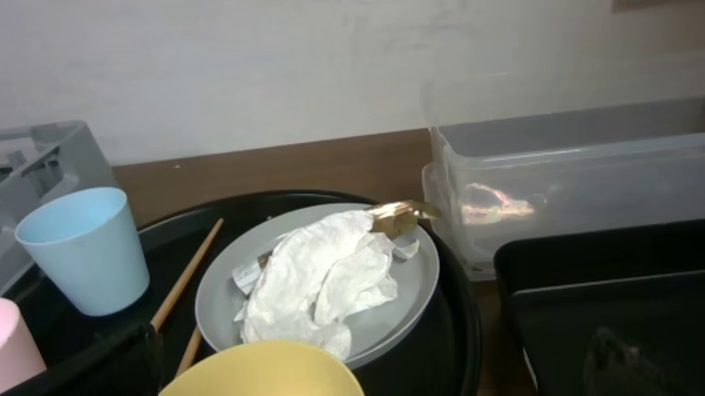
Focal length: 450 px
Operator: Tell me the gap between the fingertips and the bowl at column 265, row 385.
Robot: roughly 193 mm
